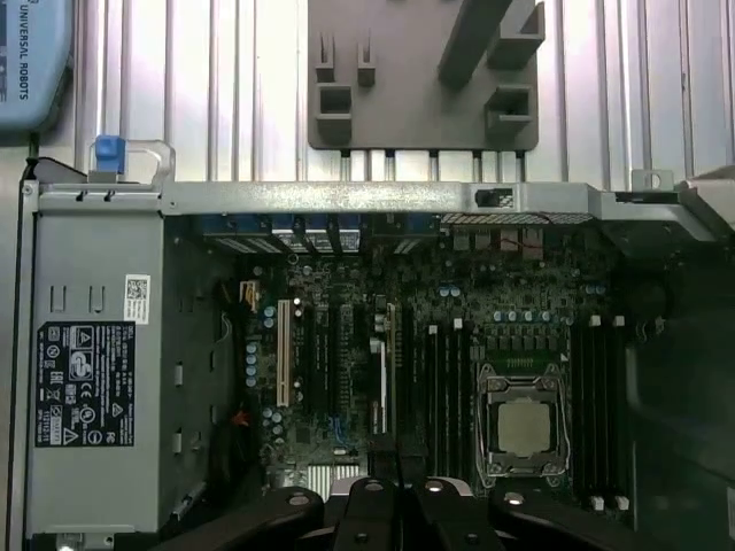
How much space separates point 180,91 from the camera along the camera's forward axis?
40.8 centimetres

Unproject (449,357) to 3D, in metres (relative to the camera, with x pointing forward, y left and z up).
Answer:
(0.382, -0.070, -0.063)

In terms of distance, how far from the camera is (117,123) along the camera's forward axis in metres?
0.405

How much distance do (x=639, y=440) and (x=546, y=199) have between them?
25.4cm

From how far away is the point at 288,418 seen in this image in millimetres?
378

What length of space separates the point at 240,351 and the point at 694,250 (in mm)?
336

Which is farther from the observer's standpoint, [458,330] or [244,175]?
[244,175]

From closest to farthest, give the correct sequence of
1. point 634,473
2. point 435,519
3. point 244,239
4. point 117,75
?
point 435,519 → point 244,239 → point 634,473 → point 117,75

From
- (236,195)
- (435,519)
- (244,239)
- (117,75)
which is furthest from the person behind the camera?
(117,75)

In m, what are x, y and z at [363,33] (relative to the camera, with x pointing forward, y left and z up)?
(0.407, 0.002, 0.224)

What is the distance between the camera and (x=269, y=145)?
1.337 feet

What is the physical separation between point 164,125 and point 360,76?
0.180m

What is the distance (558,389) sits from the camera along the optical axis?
382mm

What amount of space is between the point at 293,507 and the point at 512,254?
12.82 inches

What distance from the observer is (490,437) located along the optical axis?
377mm

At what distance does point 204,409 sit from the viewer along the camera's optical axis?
0.307 metres

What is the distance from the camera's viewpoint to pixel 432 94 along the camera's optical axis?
1.339 ft

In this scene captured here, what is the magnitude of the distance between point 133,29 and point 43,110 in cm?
11.1

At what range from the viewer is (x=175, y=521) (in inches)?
9.69

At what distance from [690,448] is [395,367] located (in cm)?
21.7

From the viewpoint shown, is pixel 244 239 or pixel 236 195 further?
pixel 244 239

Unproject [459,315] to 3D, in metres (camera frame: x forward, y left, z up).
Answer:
(0.382, -0.079, -0.028)

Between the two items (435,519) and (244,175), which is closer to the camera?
(435,519)
